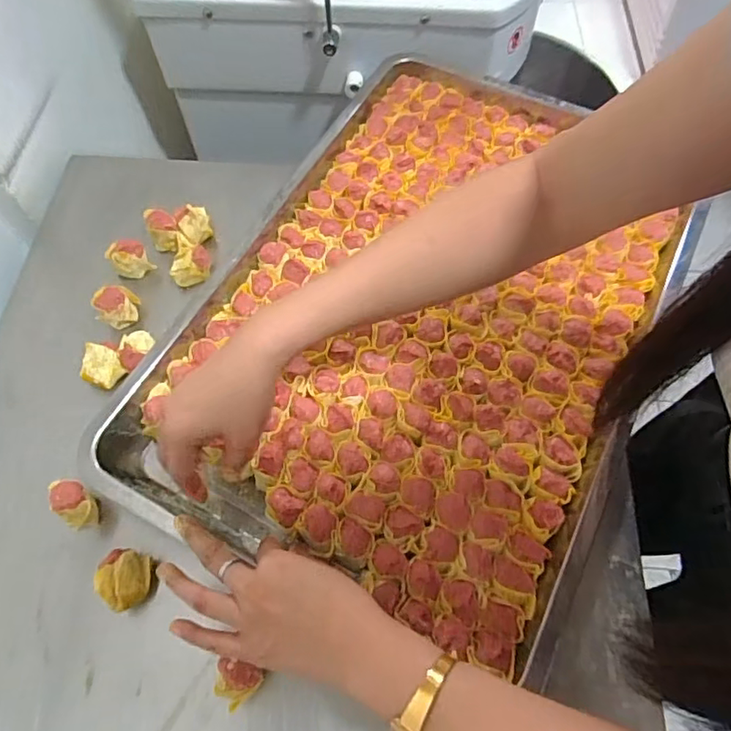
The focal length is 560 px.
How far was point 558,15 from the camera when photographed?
185.0 centimetres

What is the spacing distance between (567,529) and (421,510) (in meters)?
0.116

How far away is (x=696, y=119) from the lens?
279 mm

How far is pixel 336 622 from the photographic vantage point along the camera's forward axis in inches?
13.25

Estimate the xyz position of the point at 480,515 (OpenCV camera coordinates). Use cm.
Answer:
(9.0, 11.7, 43.6)

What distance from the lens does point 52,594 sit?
0.459 metres

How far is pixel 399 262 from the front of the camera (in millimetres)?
358

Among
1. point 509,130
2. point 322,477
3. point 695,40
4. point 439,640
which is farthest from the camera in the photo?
point 509,130

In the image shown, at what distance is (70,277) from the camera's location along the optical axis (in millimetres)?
587

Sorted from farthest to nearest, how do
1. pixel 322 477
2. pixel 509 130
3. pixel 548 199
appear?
pixel 509 130 > pixel 322 477 > pixel 548 199

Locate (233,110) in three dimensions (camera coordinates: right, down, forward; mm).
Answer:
(-195, -376, 819)

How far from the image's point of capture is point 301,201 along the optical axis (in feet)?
1.929

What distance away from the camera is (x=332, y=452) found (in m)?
0.460

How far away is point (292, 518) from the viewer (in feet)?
1.426

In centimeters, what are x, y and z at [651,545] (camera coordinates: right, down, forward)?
(39.5, 24.8, 76.7)

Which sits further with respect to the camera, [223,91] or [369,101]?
[223,91]

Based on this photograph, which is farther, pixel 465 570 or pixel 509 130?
pixel 509 130

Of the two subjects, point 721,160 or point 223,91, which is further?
point 223,91

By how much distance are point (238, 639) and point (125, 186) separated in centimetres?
51.9

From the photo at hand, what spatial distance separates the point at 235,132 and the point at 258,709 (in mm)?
764

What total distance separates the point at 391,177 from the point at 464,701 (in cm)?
48.4

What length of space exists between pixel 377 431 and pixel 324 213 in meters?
0.243

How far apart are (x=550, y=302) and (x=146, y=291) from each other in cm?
41.4
